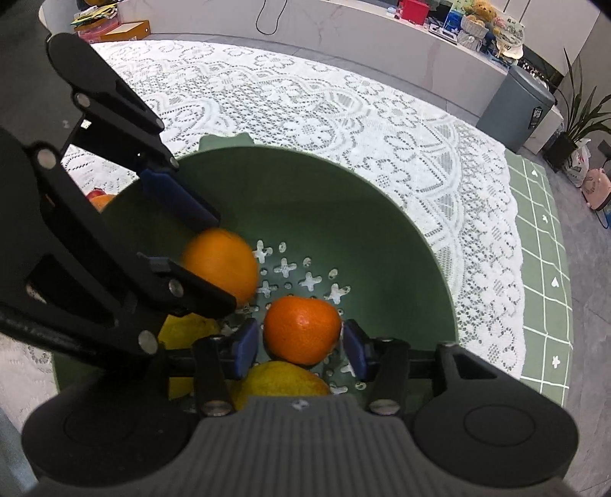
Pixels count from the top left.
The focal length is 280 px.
What's farther from the viewpoint: the spot at pixel <471, 43> or the spot at pixel <256, 114>? -> Looks like the spot at pixel <471, 43>.
From the camera, how far is the spot at pixel <191, 356>? No need to be exact. -> I'd estimate 9 cm.
The spot at pixel <258, 219> is how far from the camera? No need to be exact. -> 19 cm, roughly.
How far is the spot at pixel <508, 88> located from the spot at pixel <154, 276>? No need to be exact. -> It comes to 140 cm.
Compare the depth of the spot at pixel <154, 276> and the spot at pixel <531, 184>. Which is farther? -> That would be the spot at pixel <531, 184>.
Find the distance between the spot at pixel <508, 88> and the camera. No need to be exact. -> Approximately 82 cm.
